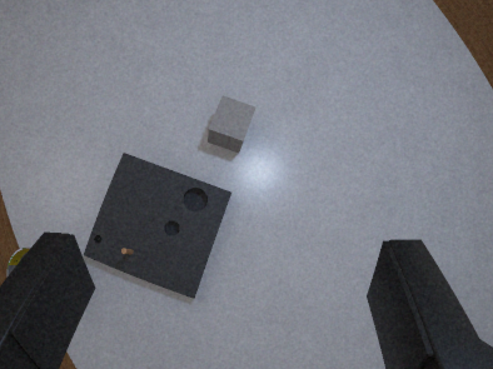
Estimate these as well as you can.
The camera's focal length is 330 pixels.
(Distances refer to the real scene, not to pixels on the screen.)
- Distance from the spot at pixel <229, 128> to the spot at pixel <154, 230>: 7 inches
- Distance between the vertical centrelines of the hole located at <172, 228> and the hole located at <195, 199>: 2 inches
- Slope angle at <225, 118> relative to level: 0°
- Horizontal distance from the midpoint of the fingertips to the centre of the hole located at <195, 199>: 3 inches
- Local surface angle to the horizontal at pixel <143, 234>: 0°
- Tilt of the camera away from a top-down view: 15°
